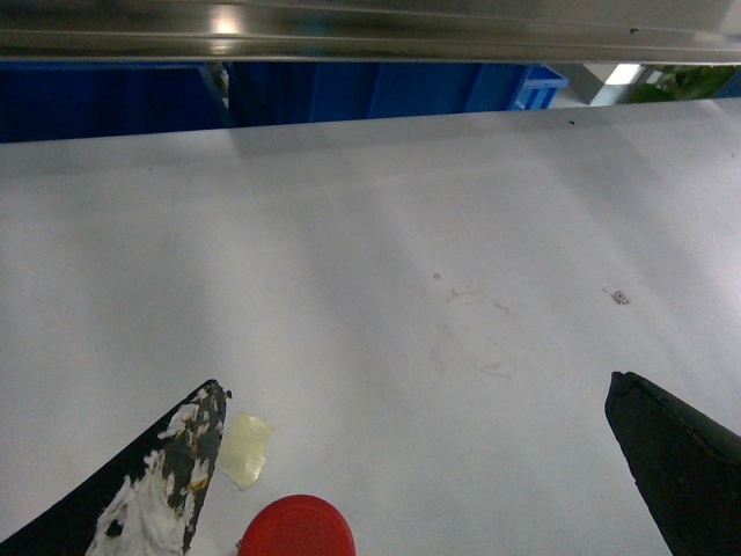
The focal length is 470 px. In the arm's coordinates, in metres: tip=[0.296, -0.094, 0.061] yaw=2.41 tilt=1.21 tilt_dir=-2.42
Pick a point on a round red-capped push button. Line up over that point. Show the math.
Round red-capped push button: pixel (299, 526)
Going straight down, the gripper lands at: (316, 534)
Error right in the picture ≈ -0.015 m
Error up in the picture ≈ -0.011 m
Picture right, in the arm's axes = (cos(yaw), sin(yaw)) = (cos(2.41), sin(2.41)) = (-0.744, 0.668)
Picture up, in the arm's axes = (-sin(yaw), cos(yaw)) = (-0.668, -0.744)
Move = error right × picture right + error up × picture up = -0.015 × (-0.744, 0.668) + (-0.011) × (-0.668, -0.744) = (0.019, -0.002) m
Target = tip + move = (0.296, -0.094) + (0.019, -0.002) = (0.315, -0.096) m
Length of the move = √(0.019² + (-0.002)²) = 0.019 m
Already lined up (within 0.02 m)? 0.019 < 0.02, so yes
